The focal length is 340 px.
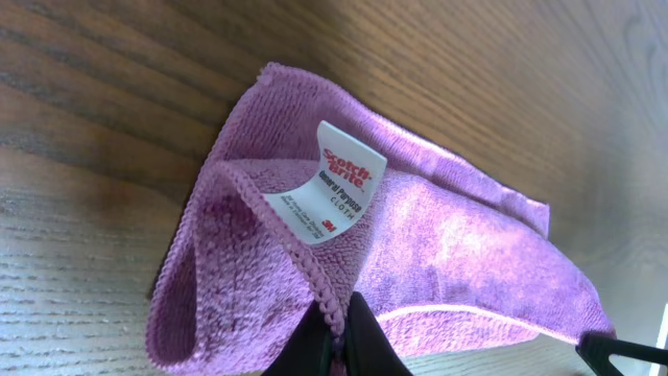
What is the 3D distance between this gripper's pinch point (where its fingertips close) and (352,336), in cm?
2.8

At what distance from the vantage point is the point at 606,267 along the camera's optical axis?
0.444m

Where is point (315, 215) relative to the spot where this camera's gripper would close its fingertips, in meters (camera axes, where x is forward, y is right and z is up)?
(0.014, -0.006, 0.025)

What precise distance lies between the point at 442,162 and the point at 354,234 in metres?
0.115

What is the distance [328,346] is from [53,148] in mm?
102

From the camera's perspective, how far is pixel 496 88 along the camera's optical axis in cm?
23.5

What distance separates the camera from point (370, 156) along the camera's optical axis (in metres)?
0.156

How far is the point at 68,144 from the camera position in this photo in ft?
0.342

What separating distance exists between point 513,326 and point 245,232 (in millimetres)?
226

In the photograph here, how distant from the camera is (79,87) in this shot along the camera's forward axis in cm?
10.4

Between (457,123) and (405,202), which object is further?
(457,123)

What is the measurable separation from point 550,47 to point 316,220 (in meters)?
0.274

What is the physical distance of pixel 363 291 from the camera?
17.4 centimetres

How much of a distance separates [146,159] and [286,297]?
76 mm

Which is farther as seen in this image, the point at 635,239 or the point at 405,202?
the point at 635,239

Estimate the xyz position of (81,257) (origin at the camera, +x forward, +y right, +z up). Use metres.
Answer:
(0.110, -0.084, -0.023)

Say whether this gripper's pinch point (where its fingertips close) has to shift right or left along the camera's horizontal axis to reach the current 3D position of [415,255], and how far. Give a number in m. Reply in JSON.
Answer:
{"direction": "right", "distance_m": 0.046}

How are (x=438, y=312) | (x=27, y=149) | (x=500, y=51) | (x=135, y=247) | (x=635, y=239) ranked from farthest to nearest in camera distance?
(x=635, y=239), (x=500, y=51), (x=438, y=312), (x=135, y=247), (x=27, y=149)

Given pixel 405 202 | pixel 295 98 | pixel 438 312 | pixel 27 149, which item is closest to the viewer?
pixel 27 149

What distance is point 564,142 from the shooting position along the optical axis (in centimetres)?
31.2

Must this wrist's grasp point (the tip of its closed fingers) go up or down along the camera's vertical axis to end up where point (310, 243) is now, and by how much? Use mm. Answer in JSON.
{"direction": "up", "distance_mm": 18}

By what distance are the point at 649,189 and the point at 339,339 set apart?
0.651 m

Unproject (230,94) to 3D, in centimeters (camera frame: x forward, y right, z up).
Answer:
(13.1, -4.1, 3.6)

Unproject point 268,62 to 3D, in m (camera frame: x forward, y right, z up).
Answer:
(0.137, -0.027, 0.051)

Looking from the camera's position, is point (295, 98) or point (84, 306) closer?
point (84, 306)

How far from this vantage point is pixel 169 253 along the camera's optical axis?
0.402 feet

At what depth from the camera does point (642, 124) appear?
44.6cm
